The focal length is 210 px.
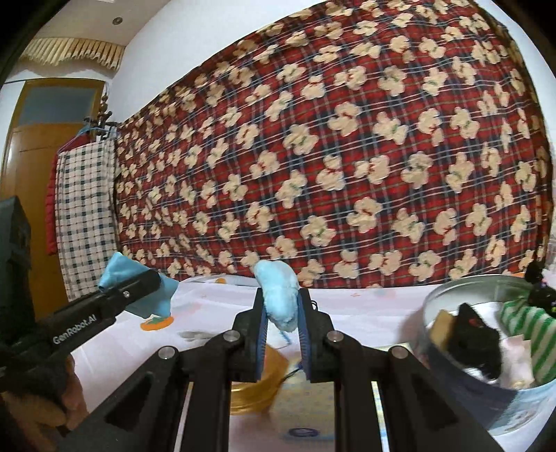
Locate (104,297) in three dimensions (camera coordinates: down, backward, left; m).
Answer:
(0.036, -0.097, 0.110)

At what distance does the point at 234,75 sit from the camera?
1.529ft

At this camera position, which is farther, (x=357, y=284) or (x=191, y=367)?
(x=357, y=284)

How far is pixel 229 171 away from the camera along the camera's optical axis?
1.731 feet

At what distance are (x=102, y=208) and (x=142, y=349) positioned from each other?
0.892 m

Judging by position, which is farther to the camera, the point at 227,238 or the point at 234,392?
the point at 227,238

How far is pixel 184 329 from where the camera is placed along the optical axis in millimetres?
379

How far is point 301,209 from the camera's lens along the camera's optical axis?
0.470 metres

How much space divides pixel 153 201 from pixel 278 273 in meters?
0.771

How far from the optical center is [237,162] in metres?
0.509

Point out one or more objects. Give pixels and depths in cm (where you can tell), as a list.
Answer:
- green-striped cloth (528,330)
- round tin (452,351)
- black plush (476,344)
- gold lid (257,386): 16.6 cm

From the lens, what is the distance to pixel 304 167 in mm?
445

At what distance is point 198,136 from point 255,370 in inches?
26.32

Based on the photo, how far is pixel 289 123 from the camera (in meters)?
0.428

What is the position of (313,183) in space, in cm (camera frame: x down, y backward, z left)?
(-12.0, -44.5, -7.1)

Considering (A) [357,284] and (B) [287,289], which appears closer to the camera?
(B) [287,289]

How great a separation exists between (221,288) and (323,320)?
0.562 meters

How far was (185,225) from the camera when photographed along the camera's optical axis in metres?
0.648
